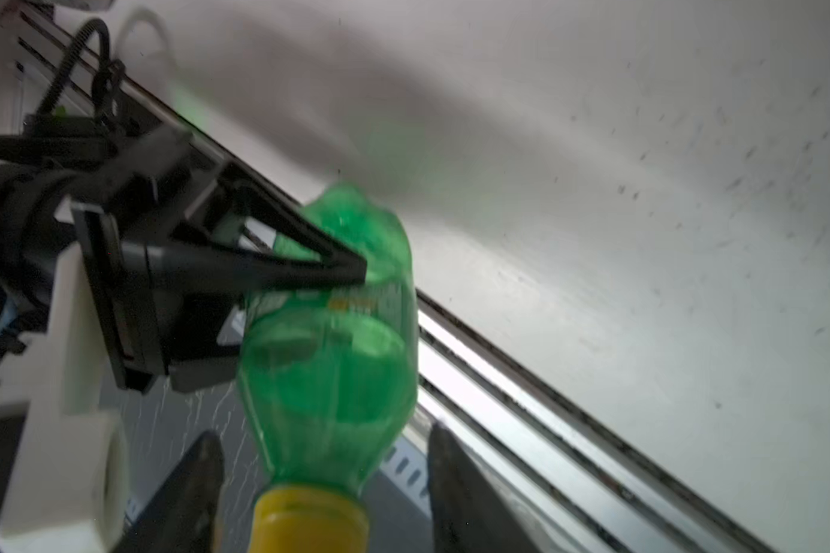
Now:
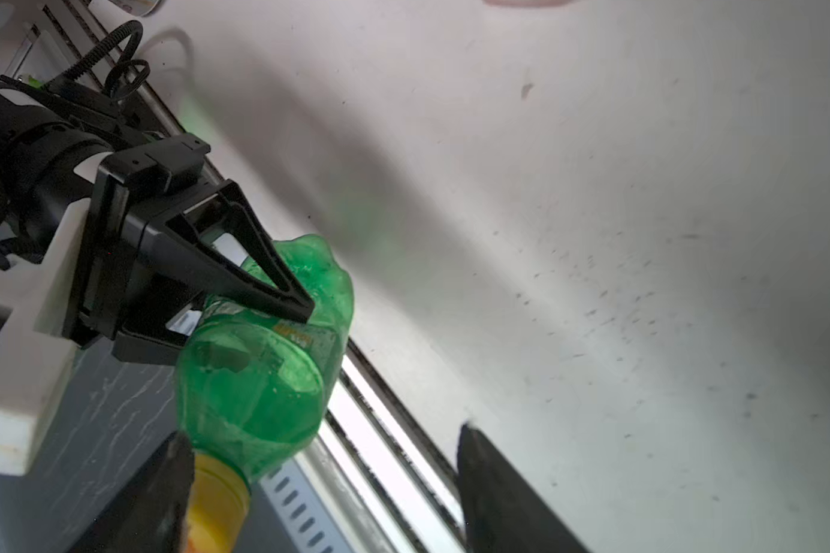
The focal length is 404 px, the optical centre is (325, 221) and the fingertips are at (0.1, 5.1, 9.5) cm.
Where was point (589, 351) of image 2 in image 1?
[742, 235]
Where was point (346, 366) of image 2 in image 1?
[423, 322]
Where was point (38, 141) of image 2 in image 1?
[8, 201]
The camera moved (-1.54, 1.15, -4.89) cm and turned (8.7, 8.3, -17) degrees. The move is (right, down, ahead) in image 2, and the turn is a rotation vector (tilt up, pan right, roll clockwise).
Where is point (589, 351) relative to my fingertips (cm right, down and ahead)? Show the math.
Match in image 1: (742, 235)
Lens distortion: small, but non-square pixels can throw off triangulation
Depth ~ 25.8 cm
Right of the camera ~ 16.9 cm
Down from the camera ~ 7.8 cm
From the fingertips = (right, down, depth) - fingertips = (16.9, 7.8, 25.8) - (0.1, 5.1, 9.5) = (16.8, 2.7, 16.3) cm
If I closed now, would that point be between the fingertips? no
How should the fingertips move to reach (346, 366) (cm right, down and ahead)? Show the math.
Match in image 1: (423, 322)
Lens distortion: small, but non-square pixels can throw off triangulation
Depth ~ 32.3 cm
Right of the camera ~ 1.6 cm
Down from the camera ~ 10.8 cm
From the fingertips = (right, down, depth) - fingertips = (1.6, 10.8, 32.3) - (0.1, 5.1, 9.5) = (1.5, 5.7, 22.8) cm
If I closed now, would that point be between the fingertips? no
